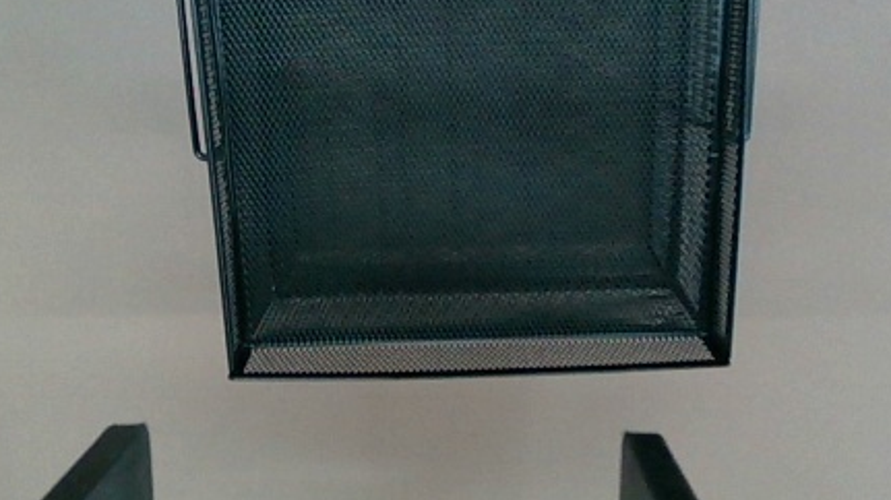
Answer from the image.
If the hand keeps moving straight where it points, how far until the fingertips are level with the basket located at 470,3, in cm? ~34.7 centimeters
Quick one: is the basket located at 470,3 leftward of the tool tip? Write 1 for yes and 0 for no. 0
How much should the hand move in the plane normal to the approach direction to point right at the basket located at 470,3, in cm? 2.9 centimeters right, 11.5 centimeters up
